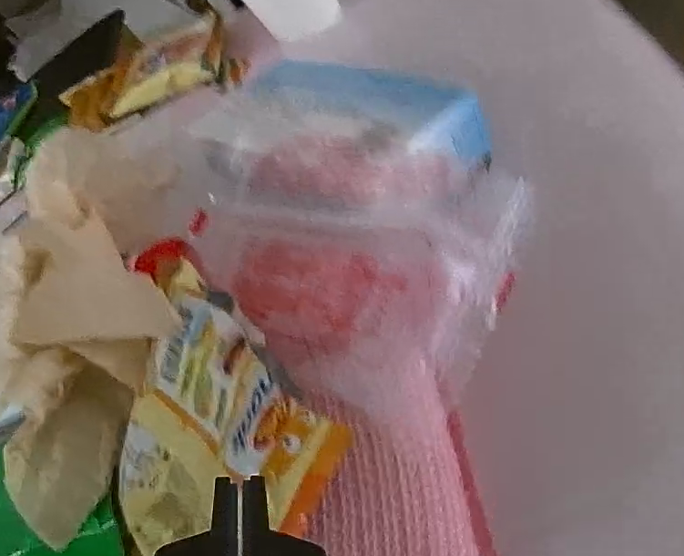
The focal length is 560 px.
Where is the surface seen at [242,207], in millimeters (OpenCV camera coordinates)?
(-36, -27, 205)

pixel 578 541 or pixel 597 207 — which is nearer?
pixel 578 541

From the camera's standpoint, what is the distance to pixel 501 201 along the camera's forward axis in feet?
0.48

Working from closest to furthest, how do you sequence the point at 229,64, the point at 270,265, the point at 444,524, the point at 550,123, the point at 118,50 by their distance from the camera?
1. the point at 444,524
2. the point at 270,265
3. the point at 550,123
4. the point at 229,64
5. the point at 118,50

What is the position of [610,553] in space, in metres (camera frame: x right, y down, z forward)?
(0.080, 0.073, 0.133)

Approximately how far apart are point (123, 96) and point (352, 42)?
0.18 m

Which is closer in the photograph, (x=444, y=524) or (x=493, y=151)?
(x=444, y=524)

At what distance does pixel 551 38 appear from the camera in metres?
0.27

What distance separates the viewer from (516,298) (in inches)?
7.63

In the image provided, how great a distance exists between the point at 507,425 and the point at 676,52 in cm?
95.8

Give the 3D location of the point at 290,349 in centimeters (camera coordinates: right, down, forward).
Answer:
(-1.4, 2.0, 15.7)

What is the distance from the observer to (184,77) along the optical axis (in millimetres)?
379

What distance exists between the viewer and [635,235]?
0.19 meters

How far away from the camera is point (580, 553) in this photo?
136 mm

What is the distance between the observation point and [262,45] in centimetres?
38.4

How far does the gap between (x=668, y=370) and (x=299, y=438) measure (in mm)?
119

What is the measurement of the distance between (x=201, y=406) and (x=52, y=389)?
76mm

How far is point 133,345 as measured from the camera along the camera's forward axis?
185 mm

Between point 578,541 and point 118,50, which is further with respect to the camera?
point 118,50

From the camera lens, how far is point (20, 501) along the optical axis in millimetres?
184

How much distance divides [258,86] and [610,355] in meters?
0.21

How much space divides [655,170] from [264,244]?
0.517 feet

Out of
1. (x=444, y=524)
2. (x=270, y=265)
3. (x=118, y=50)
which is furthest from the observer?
(x=118, y=50)
